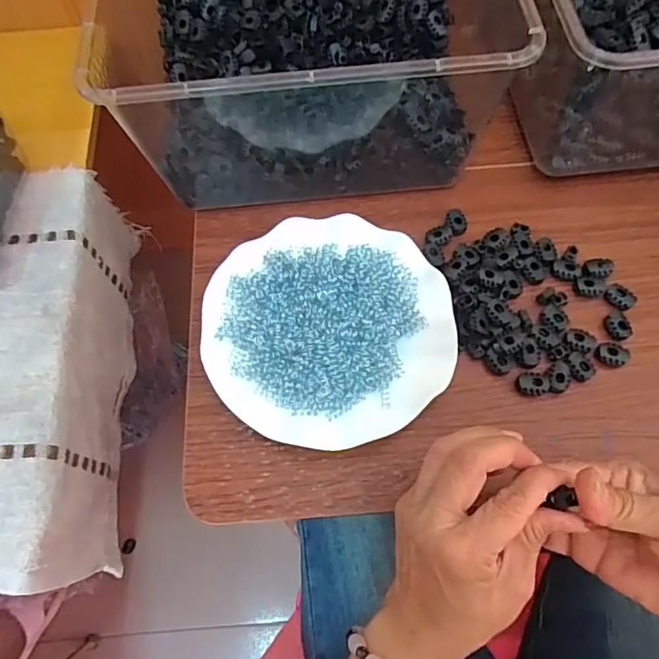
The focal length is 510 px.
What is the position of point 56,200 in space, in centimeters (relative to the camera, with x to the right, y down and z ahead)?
(-26.3, -12.4, 48.7)

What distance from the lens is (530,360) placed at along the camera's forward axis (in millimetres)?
379

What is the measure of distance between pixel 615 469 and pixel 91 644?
0.788m

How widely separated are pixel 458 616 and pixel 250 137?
1.241 feet

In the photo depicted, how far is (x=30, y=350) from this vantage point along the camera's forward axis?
1.388ft

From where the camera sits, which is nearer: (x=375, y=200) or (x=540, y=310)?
(x=540, y=310)

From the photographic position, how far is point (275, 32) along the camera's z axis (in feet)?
1.486

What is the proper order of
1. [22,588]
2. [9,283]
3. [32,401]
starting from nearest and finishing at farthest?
[22,588] → [32,401] → [9,283]

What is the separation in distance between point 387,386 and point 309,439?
0.068 m

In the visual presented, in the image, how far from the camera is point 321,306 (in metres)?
0.379

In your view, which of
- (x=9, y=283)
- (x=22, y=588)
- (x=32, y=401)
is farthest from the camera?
(x=9, y=283)

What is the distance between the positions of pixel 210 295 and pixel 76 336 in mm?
153

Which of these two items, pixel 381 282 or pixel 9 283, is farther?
pixel 9 283

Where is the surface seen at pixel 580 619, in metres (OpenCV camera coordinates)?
(0.218, 0.251, 0.439)

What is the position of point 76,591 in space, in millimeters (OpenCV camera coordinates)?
(-381, 394, 762)

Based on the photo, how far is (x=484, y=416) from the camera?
0.371 m

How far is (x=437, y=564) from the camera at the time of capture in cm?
25.6

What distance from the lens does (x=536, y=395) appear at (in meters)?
0.374

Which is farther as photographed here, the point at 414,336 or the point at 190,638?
the point at 190,638

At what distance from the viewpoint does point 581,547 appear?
1.007 ft

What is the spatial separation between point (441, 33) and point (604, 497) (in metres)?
0.394

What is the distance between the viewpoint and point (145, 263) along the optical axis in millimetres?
789

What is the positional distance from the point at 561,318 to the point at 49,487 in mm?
412
